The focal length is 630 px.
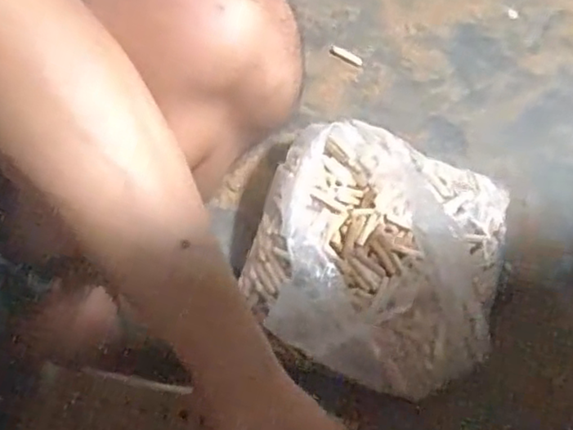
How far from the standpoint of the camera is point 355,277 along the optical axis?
0.638 m

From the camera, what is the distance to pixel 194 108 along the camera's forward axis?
0.323m

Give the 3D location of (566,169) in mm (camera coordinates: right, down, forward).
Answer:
(328, -53, 729)

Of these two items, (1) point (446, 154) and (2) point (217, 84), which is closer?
(2) point (217, 84)

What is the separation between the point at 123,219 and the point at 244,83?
9.4 centimetres

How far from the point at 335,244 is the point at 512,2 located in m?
0.407

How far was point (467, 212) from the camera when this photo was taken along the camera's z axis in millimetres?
663

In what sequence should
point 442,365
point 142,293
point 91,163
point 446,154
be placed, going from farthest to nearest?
1. point 446,154
2. point 442,365
3. point 142,293
4. point 91,163

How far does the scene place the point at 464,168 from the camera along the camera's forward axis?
2.376 ft

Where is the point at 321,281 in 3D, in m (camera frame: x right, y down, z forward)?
(0.035, 0.066, 0.618)

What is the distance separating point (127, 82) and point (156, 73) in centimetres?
3.1

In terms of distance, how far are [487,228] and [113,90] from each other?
0.481 m

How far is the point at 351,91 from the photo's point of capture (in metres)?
0.764

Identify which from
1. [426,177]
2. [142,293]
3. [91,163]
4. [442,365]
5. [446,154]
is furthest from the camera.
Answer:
[446,154]

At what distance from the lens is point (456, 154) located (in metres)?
0.746

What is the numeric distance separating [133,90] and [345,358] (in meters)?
0.384

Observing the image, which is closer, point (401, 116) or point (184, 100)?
point (184, 100)

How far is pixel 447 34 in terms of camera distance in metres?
0.774

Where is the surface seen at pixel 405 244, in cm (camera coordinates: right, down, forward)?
(12.6, 3.1, 66.0)

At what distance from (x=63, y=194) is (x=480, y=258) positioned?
1.571 ft

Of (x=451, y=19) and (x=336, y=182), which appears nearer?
(x=336, y=182)

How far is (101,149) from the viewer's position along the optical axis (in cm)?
27.1

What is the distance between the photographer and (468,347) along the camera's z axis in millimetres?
624
